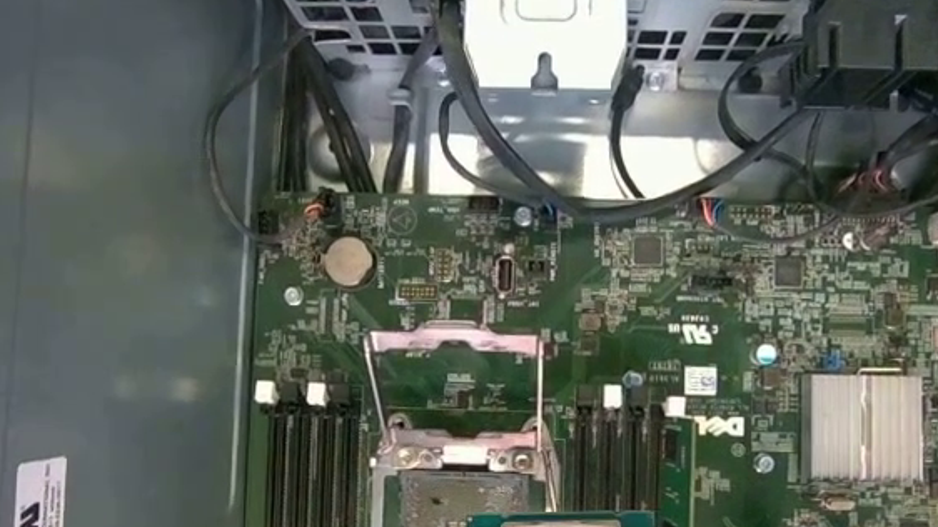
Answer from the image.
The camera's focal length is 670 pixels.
- Does the finned heat sink measure wider than 8 cm across? Write 1 for yes and 0 for no.
- 0
- Can you tell how far the finned heat sink is from the camera?
- The camera is 25.5 cm from the finned heat sink.
- Say how far the cpu cover @ (416, 341) is from the finned heat sink @ (863, 426).
- Approximately 17.4 cm.
